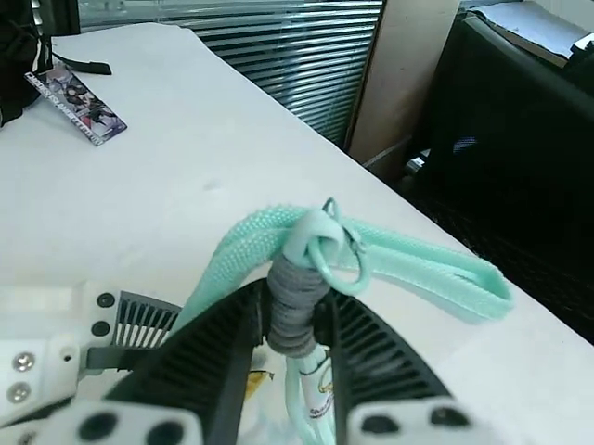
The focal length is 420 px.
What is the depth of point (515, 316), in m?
0.436
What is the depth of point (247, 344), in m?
0.110
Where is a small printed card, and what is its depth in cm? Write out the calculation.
Pixel: (58, 85)
Endpoints: (45, 72), (112, 136)
Size in pixels = √((112 − 45)² + (136 − 72)²) = 93 px
Actual size ≈ 9.8 cm
Depth = focal length × actual size ÷ size in pixels = 420 × 9.8 ÷ 93 = 44.3 cm
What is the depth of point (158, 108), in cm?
51.6
